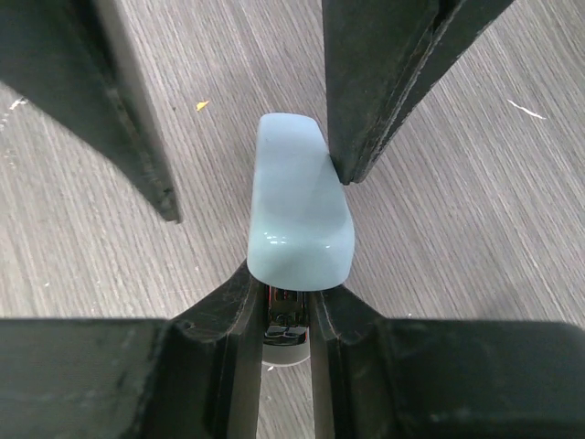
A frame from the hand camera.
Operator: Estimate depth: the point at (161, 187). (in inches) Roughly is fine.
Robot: 4
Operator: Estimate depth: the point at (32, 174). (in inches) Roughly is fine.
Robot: 7
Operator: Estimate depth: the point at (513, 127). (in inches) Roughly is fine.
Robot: 8
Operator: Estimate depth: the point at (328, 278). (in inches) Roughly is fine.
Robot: 3
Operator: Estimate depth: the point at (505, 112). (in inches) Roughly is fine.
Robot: 9
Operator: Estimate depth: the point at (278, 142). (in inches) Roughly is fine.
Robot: 4
